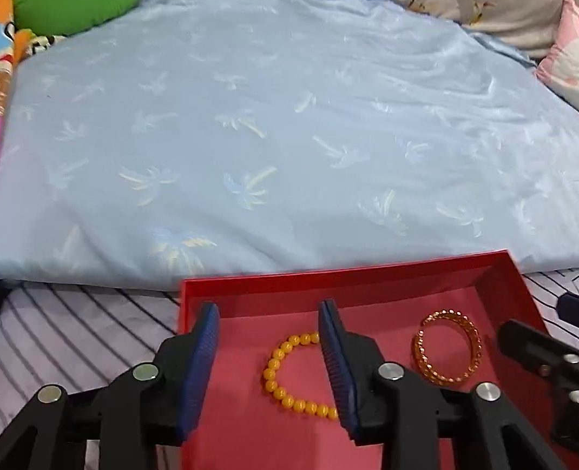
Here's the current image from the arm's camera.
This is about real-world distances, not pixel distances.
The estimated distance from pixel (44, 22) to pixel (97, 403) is 28.0 inches.
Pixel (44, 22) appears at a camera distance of 16.3 inches.
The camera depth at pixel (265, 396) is 7.4 inches.
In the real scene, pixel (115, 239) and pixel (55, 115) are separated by 8.4 inches, point to point.
